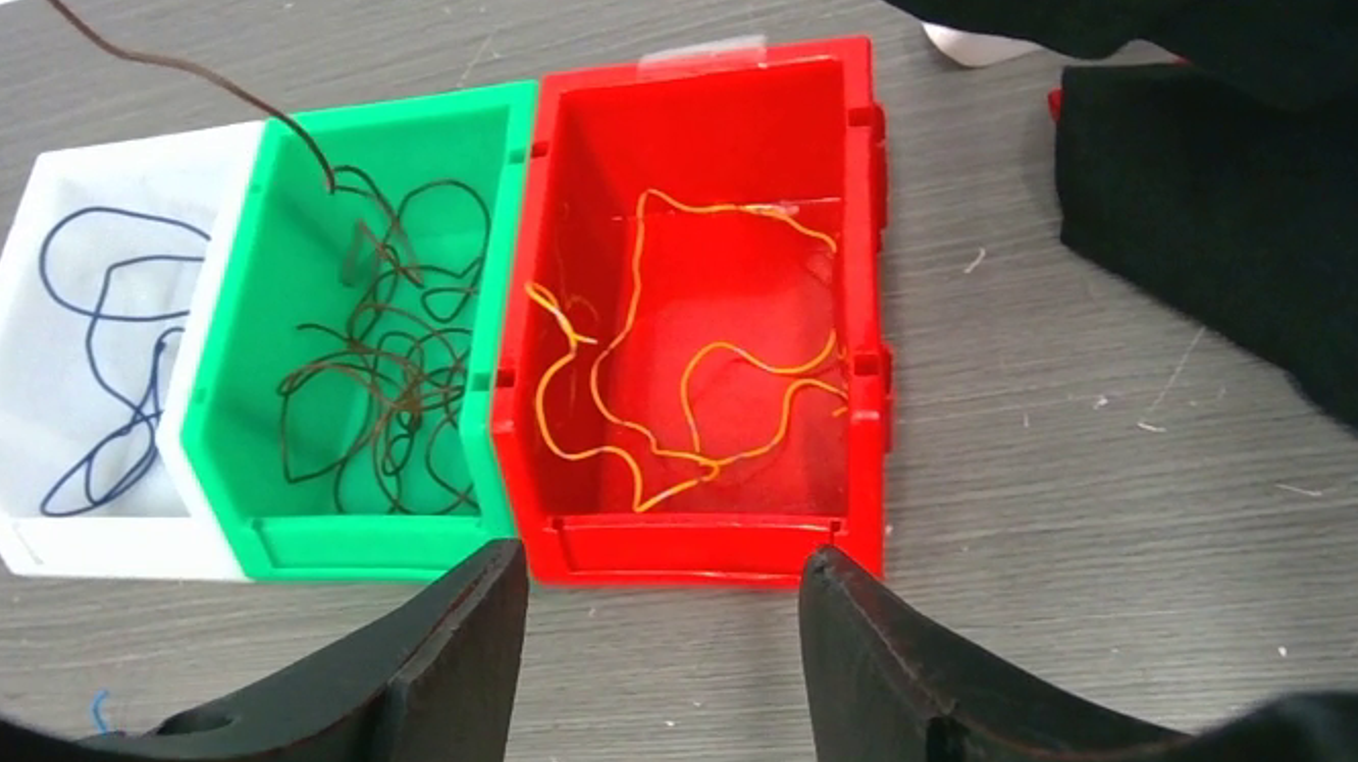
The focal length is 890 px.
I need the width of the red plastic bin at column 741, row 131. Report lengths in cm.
11.9 centimetres
